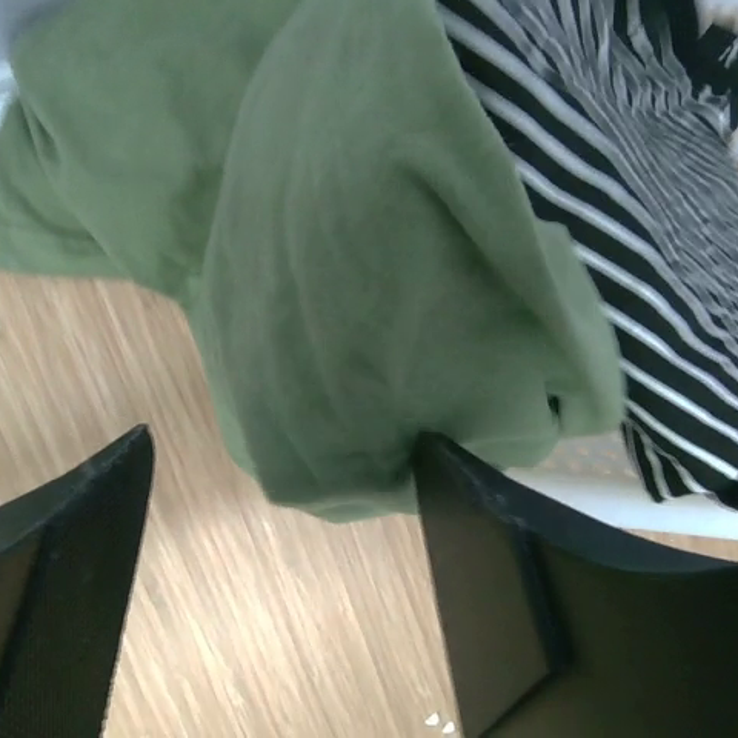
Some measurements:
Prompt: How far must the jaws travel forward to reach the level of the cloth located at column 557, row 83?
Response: 82 mm

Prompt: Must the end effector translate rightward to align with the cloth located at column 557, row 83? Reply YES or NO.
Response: YES

